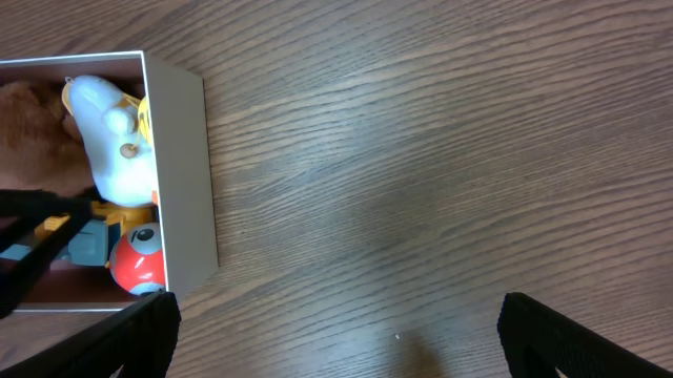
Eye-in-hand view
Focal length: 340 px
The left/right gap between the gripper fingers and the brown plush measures 240 millimeters left.
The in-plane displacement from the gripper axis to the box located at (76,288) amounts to 233 millimeters left and 138 millimeters down.
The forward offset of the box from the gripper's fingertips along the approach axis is 165 millimeters.
